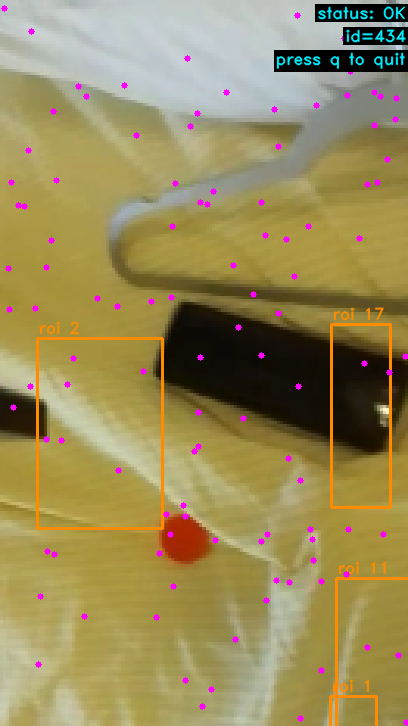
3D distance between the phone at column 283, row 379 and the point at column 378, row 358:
5.6 cm
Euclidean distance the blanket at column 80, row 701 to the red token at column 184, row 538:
14.2 cm
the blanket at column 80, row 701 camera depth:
57.6 cm
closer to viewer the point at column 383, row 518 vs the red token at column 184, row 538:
The point at column 383, row 518
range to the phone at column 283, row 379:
53.4 cm
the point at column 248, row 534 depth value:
51.9 cm
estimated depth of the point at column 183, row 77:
51.8 cm
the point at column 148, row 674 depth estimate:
55.5 cm
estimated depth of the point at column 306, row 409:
52.5 cm
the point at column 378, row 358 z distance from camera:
51.7 cm
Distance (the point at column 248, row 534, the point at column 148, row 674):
12.6 cm
